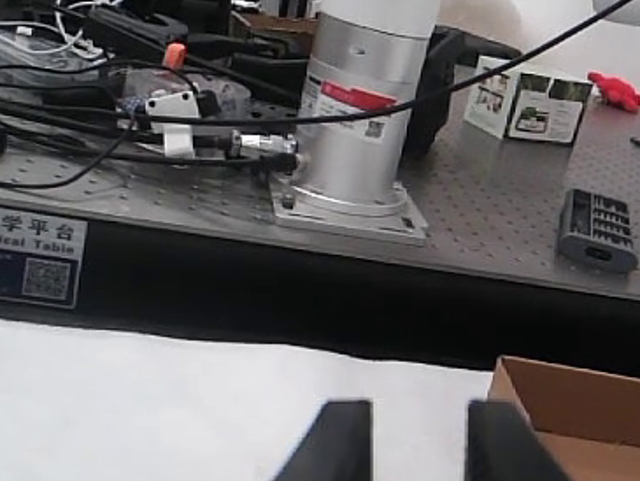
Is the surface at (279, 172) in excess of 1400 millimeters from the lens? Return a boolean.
False
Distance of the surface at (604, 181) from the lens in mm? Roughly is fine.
About 1121 millimeters.
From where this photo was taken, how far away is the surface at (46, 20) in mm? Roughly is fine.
About 1003 millimeters.
